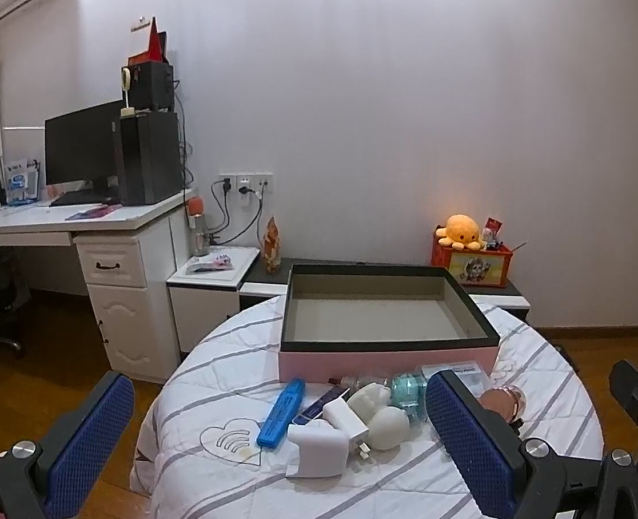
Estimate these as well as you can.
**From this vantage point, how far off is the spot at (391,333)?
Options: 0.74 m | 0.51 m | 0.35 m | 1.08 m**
0.51 m

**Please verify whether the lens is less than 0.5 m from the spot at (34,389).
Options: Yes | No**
No

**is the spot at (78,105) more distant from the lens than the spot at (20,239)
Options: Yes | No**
Yes

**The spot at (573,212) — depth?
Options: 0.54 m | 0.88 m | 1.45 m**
1.45 m

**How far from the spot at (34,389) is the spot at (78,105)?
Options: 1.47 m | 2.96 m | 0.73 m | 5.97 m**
1.47 m

